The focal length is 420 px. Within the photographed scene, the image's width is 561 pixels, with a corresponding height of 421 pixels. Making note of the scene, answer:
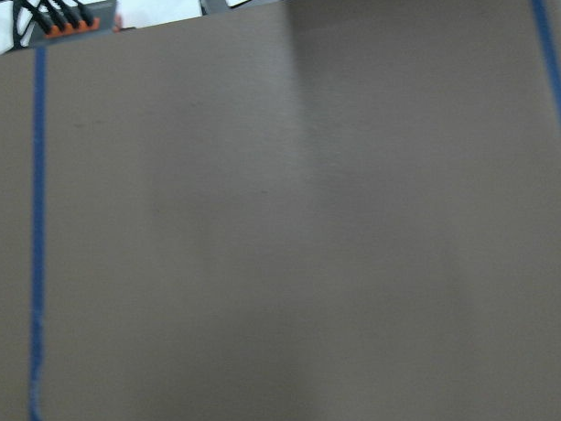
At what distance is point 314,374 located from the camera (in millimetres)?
286

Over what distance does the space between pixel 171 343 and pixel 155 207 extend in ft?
0.329

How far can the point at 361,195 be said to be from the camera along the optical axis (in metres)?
0.307

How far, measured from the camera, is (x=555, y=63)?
31.4 cm

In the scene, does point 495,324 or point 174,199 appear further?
point 174,199

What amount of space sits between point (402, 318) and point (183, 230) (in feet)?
0.551

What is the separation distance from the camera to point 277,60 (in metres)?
0.337

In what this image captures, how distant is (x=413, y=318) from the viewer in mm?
287

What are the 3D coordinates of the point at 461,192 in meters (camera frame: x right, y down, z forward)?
(0.129, -0.013, 0.301)

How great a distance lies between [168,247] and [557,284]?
0.892 feet

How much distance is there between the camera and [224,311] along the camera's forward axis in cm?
30.0

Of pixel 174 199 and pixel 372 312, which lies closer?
pixel 372 312

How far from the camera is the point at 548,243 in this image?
288mm

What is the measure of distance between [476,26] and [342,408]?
298 mm

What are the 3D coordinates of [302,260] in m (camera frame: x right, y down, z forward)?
(0.016, 0.036, 0.302)

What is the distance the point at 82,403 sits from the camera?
296 mm

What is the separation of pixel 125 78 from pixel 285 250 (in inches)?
7.62

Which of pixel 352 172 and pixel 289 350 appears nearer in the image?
pixel 289 350

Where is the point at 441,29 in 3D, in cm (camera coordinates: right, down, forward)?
(12.5, -14.1, 32.8)

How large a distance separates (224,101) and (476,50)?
19.7 centimetres

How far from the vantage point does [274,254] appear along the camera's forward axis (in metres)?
0.305
